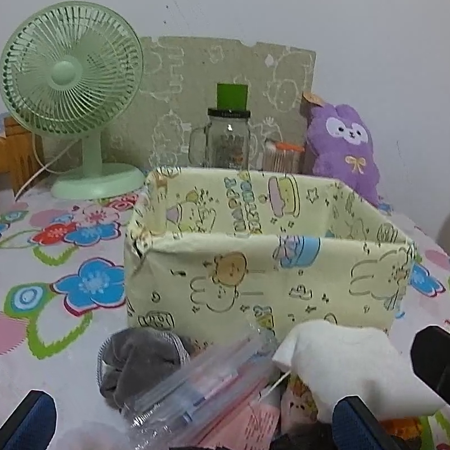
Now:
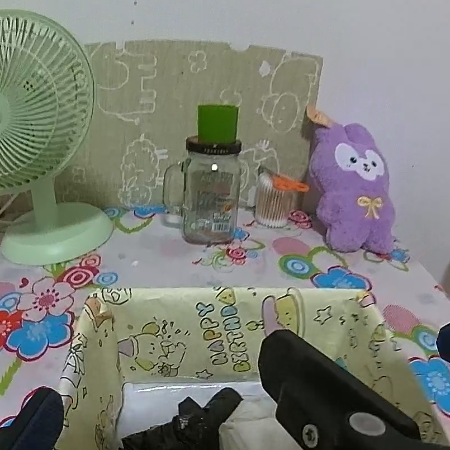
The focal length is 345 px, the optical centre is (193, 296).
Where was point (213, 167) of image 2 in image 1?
[229, 128]
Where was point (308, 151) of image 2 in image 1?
[305, 126]
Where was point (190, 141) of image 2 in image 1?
[211, 109]
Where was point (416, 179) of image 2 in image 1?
[401, 153]
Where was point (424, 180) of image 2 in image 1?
[408, 154]
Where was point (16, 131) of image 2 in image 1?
[84, 86]
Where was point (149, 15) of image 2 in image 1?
[178, 17]
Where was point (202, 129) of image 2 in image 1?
[220, 101]
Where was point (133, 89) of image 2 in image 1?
[165, 74]
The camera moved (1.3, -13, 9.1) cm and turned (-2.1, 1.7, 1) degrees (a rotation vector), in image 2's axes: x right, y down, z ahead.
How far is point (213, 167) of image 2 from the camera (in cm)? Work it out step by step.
Same point in image 1: (229, 128)
Lens distortion: too large to triangulate
Estimated depth ≈ 40.2 cm
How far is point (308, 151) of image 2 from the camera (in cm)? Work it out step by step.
Same point in image 1: (305, 126)
Lens distortion: too large to triangulate
Estimated depth ≈ 52.4 cm
